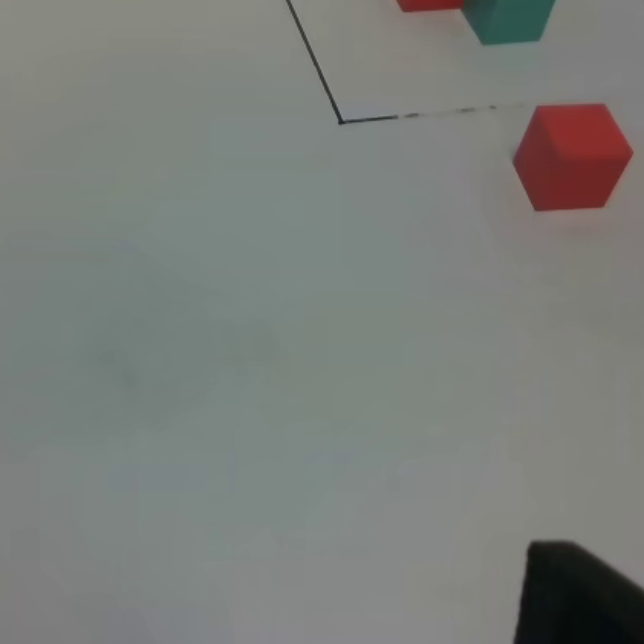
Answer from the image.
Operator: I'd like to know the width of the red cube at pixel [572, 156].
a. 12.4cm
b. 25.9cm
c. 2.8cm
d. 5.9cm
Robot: d.
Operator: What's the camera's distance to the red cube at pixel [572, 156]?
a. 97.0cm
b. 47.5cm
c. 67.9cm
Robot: b.
